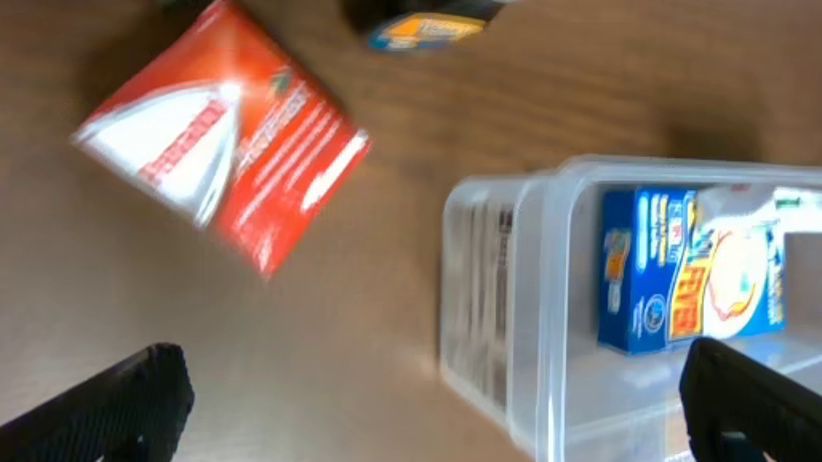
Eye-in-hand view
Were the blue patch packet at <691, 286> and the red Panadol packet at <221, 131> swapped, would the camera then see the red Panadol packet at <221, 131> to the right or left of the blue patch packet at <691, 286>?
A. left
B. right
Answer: B.
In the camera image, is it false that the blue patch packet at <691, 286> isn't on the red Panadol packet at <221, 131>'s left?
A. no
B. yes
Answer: A.
